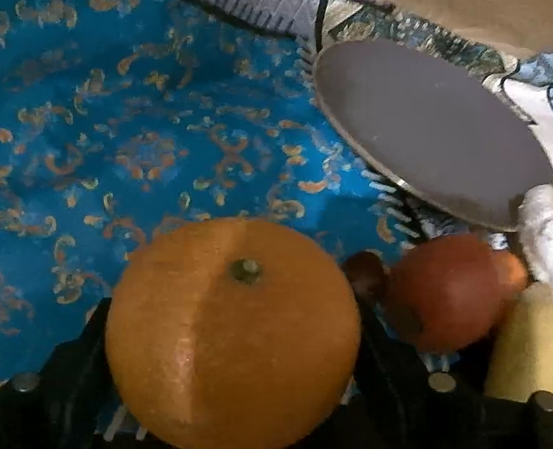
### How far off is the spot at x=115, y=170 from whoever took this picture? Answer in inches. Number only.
6.5

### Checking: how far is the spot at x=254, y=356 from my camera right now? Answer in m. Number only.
0.076

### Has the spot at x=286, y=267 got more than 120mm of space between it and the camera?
no

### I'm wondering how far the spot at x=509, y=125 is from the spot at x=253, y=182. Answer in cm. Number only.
23.0

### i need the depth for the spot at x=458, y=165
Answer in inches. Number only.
9.1

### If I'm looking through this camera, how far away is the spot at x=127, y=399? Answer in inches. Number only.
3.2

